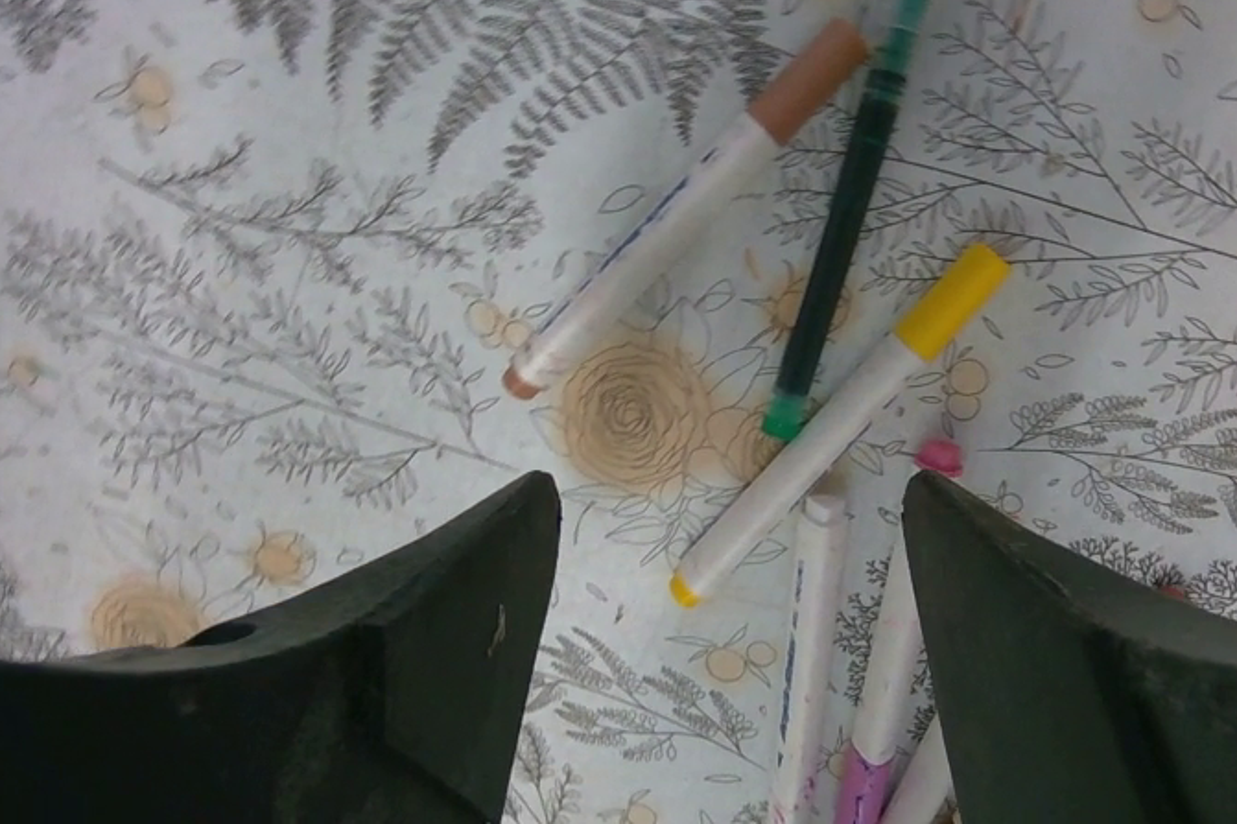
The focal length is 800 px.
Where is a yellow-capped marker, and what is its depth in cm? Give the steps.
Pixel: (972, 279)
Edge pixels: (675, 598), (996, 254)
Span in pixels = √((996 - 675)² + (598 - 254)²) = 471 px
Actual span ≈ 12.2 cm
Distance from the camera = focal length · actual span / span in pixels = 800 · 12.2 / 471 = 20.7 cm
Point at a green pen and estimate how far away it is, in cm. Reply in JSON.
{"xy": [885, 78], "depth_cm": 18.5}
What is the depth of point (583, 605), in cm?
23.1
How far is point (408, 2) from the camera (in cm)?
19.8
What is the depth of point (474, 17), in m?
0.198
